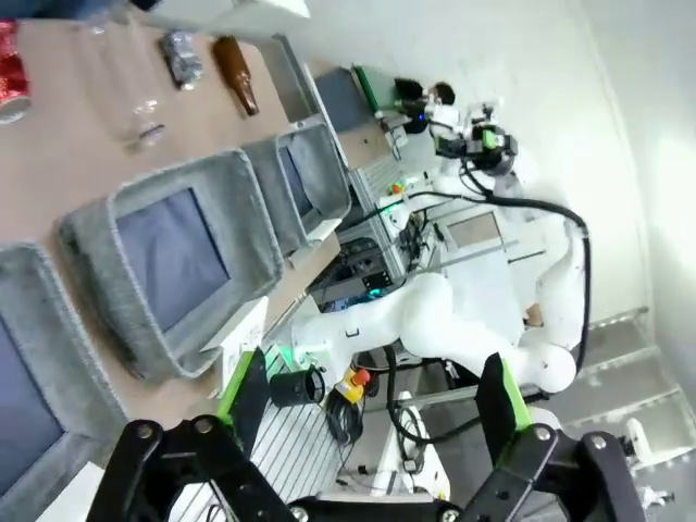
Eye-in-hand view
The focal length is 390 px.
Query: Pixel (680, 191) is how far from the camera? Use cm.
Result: It's about 215.1 centimetres away.
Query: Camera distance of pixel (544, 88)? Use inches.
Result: That's 116.1 inches.
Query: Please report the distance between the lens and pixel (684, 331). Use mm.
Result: Its depth is about 2415 millimetres.
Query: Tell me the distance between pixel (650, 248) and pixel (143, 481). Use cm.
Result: Best guess: 406.1 centimetres.
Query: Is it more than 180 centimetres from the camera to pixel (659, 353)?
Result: yep
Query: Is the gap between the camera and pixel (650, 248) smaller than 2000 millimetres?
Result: nope
